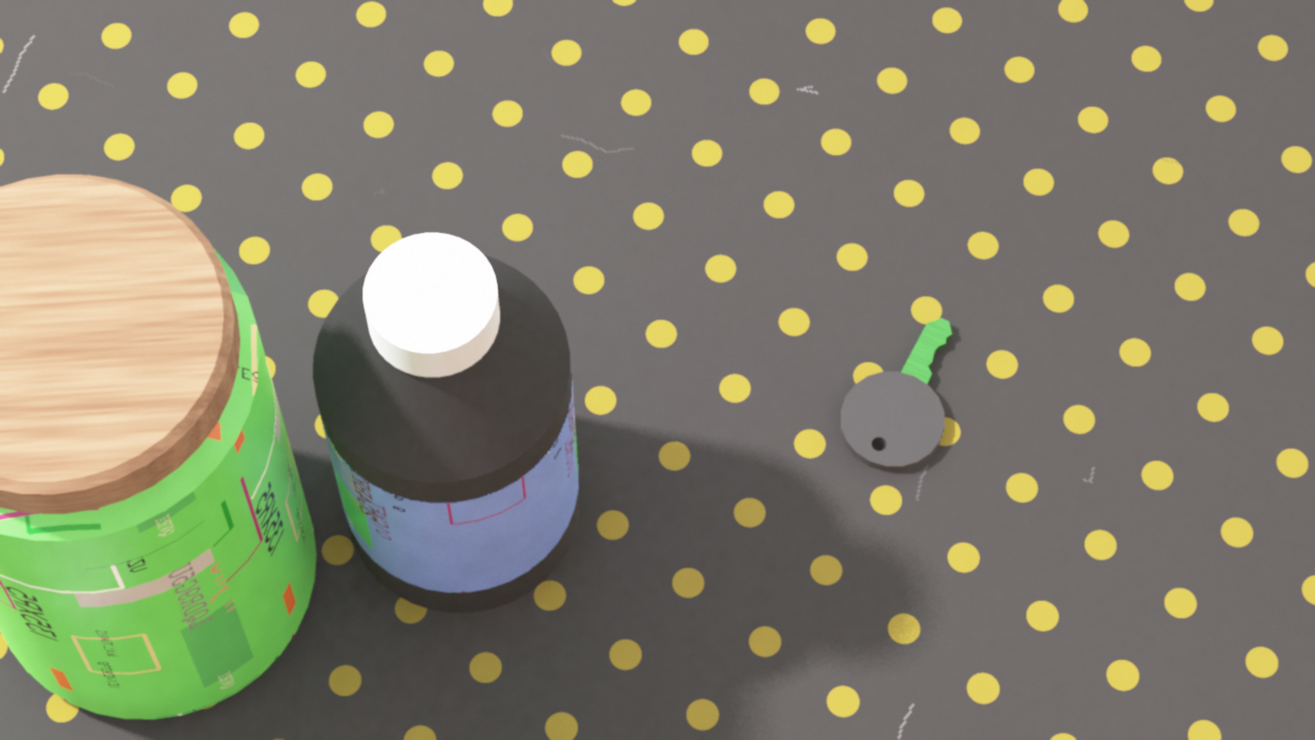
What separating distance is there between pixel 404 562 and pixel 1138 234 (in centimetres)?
22.4

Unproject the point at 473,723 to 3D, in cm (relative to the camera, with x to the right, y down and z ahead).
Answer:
(-4.6, 9.0, 77.1)

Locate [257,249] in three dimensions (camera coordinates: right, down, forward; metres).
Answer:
(-0.109, -0.033, 0.828)

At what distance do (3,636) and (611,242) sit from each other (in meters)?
0.194

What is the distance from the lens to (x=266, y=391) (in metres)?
0.686

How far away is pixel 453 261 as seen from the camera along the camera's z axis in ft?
2.255

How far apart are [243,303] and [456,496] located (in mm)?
72

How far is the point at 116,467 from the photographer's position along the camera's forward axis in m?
0.642

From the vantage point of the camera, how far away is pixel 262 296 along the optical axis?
2.697 ft

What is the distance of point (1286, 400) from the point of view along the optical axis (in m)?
0.808

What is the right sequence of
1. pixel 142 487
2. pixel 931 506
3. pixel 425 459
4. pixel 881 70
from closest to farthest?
pixel 142 487 < pixel 425 459 < pixel 931 506 < pixel 881 70

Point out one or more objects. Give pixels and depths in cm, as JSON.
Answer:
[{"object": "bottle", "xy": [450, 424], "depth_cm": 69.8}, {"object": "key", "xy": [897, 409], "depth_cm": 80.3}]

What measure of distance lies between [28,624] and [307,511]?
85mm

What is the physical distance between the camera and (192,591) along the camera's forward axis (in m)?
0.702

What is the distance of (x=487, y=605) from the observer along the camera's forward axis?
78.1 centimetres

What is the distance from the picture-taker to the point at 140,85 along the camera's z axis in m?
0.850

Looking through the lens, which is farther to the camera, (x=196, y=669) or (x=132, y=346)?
(x=196, y=669)

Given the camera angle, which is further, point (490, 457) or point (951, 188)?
point (951, 188)
